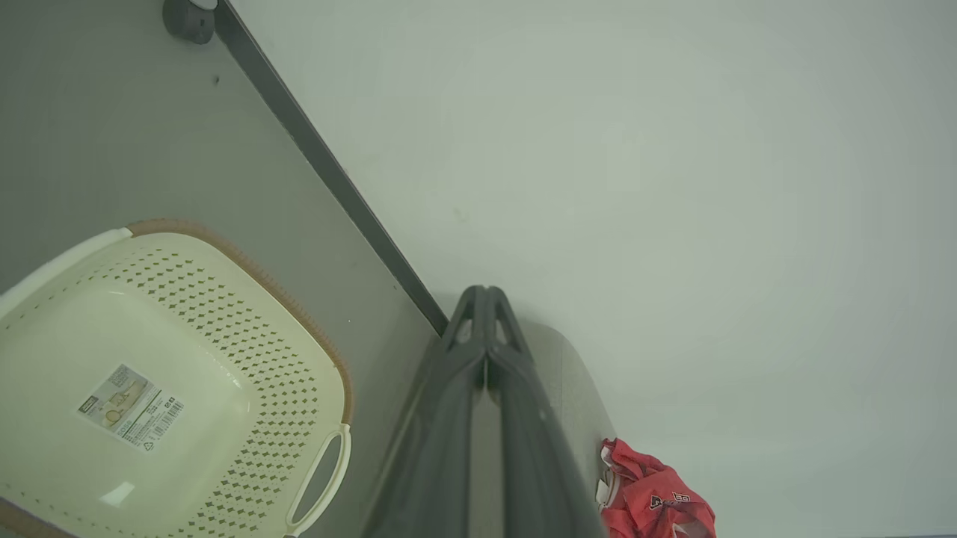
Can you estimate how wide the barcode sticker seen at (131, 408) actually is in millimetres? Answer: 81
